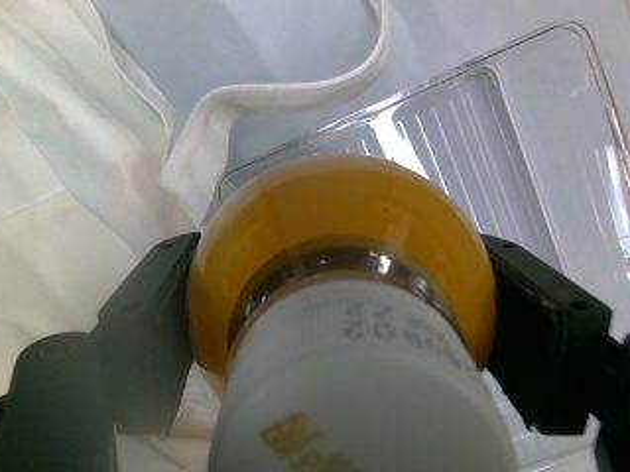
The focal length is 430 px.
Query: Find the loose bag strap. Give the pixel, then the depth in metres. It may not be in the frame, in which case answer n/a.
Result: (310,89), 0.191 m
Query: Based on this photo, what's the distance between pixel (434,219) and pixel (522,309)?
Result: 0.024 m
